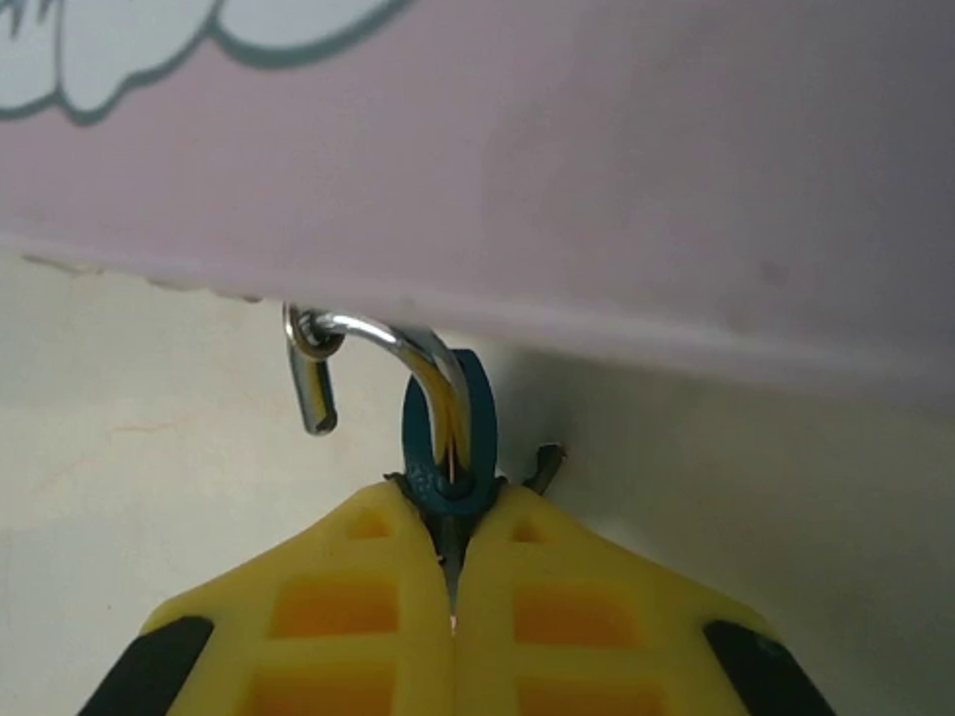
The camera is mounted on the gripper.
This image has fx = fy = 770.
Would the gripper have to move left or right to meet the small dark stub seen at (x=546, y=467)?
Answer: Right
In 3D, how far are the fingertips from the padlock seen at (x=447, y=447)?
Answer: 14 mm
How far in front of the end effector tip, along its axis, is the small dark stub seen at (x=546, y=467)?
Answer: 13 mm
